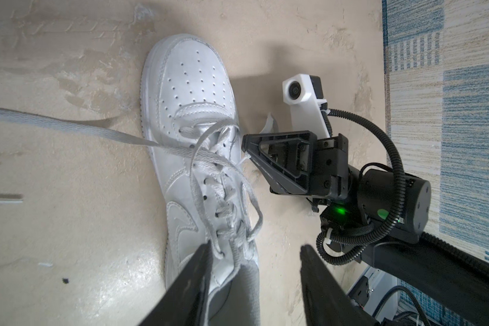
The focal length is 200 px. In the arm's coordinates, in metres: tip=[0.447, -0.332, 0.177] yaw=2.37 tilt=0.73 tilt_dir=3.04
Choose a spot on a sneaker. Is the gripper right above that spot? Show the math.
Sneaker: pixel (189, 114)
Spot straight below the gripper: (202, 212)
Offset right in the picture ≈ -0.003 m
Offset up in the picture ≈ 0.070 m
Picture right, in the arm's axes = (cos(yaw), sin(yaw)) = (cos(2.37), sin(2.37)) = (-0.717, 0.697)
Picture up, in the arm's axes = (-sin(yaw), cos(yaw)) = (-0.697, -0.717)
Move = offset right × picture right + offset up × picture up = -0.003 × (-0.717, 0.697) + 0.070 × (-0.697, -0.717) = (-0.047, -0.052) m
Goal = tip + move = (0.447, -0.332) + (-0.047, -0.052) = (0.400, -0.384) m
Distance to move = √((-0.047)² + (-0.052)²) = 0.070 m
Lined up (within 0.02 m)? 0.070 ≥ 0.02, so no
